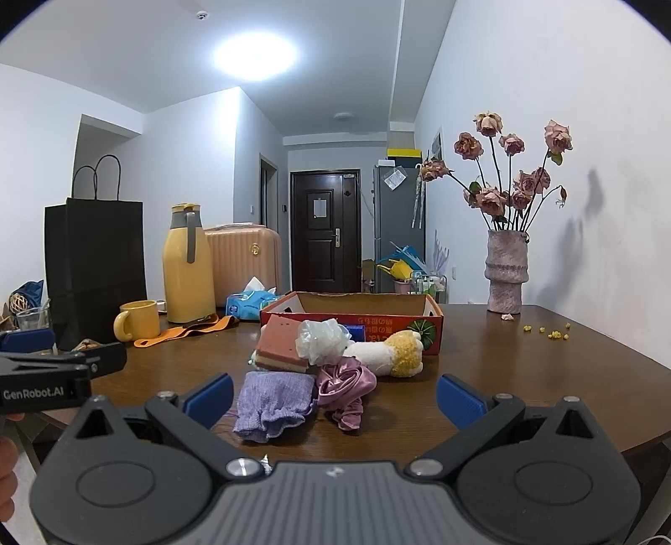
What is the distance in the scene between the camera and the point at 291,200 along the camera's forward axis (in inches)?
199.95

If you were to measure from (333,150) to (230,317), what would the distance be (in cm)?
484.7

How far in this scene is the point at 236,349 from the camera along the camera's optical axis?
1.860ft

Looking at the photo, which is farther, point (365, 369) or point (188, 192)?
point (188, 192)

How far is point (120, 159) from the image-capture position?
116.29 inches

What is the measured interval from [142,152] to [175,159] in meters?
0.584

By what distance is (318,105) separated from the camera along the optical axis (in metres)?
3.436

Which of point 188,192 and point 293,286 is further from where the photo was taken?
point 293,286

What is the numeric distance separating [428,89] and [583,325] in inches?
109.22

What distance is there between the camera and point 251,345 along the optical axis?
0.587m

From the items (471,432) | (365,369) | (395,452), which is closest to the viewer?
(471,432)

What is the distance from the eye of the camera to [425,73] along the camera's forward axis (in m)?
2.251

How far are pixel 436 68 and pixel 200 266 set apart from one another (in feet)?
8.572

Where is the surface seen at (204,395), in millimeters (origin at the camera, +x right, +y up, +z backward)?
(-49, -34, -105)

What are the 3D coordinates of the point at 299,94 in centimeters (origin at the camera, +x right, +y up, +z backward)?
(-43.6, 247.1, -307.4)

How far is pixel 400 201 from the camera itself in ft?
10.647

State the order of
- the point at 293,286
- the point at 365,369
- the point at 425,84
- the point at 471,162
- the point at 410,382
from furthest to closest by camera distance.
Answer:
the point at 293,286
the point at 425,84
the point at 471,162
the point at 410,382
the point at 365,369

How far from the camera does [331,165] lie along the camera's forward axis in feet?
16.029

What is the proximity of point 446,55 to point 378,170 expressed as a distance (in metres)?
1.627

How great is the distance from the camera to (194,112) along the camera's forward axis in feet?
9.170

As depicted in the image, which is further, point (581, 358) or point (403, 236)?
point (403, 236)

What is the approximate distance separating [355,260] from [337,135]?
213.4 cm

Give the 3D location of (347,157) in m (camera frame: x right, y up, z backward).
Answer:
(0.183, 2.444, -4.825)
